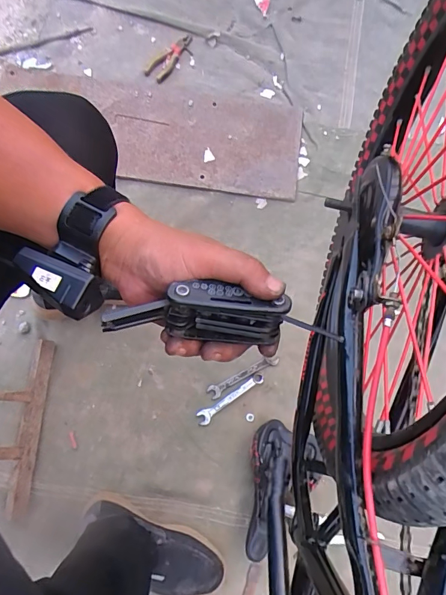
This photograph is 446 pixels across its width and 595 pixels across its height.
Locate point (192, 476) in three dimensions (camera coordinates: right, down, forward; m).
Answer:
(-0.058, 0.336, 0.737)

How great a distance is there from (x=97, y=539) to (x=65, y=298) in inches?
16.62

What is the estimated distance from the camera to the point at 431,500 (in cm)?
21.3

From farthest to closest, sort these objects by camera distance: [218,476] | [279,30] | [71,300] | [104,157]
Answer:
1. [279,30]
2. [218,476]
3. [104,157]
4. [71,300]

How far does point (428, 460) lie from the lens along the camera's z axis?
0.208 meters

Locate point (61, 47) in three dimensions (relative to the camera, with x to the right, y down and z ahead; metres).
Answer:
(-0.421, -0.653, 1.026)

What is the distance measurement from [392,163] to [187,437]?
2.000 feet

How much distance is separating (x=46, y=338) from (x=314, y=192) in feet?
2.179

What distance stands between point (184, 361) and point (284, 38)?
89.1cm

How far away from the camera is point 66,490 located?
0.730 metres

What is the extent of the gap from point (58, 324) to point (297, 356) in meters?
0.487

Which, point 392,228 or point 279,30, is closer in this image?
point 392,228

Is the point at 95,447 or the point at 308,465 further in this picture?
the point at 95,447

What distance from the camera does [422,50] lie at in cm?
43.1

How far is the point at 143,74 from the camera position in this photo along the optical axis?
1005 mm

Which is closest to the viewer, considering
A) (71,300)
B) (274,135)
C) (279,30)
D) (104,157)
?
(71,300)

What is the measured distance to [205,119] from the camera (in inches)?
37.89

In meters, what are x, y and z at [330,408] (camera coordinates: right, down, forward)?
(0.119, 0.124, 0.437)

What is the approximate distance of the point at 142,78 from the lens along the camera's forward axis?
100.1 cm

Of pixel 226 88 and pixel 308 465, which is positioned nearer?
pixel 308 465

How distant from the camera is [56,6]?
41.66 inches

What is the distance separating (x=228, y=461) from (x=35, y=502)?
1.181ft

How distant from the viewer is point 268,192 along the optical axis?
3.005ft
